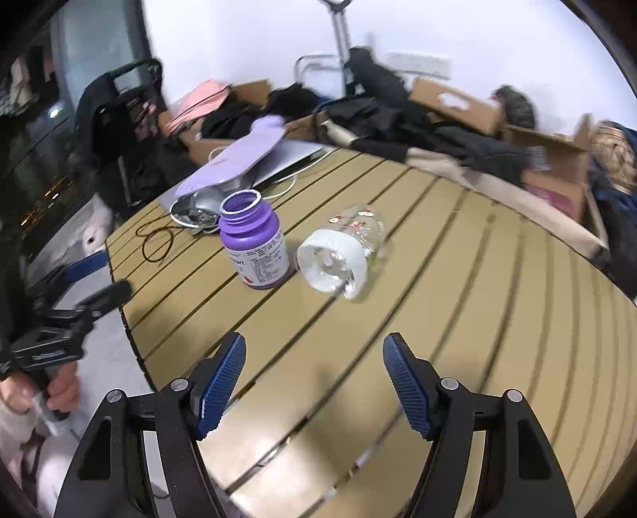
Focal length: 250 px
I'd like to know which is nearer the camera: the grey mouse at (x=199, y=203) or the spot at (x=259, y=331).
spot at (x=259, y=331)
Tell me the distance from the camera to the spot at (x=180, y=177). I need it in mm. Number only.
754
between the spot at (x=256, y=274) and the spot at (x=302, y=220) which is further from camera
spot at (x=302, y=220)
